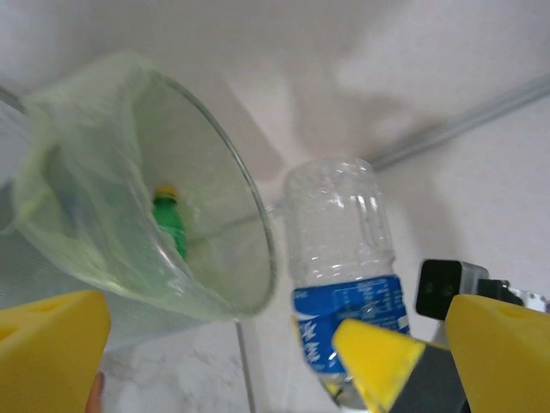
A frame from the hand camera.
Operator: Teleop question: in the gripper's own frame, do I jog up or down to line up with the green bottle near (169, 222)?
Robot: down
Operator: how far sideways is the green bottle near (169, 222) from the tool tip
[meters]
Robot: left 0.141 m
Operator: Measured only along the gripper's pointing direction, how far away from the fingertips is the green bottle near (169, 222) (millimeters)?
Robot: 296 mm
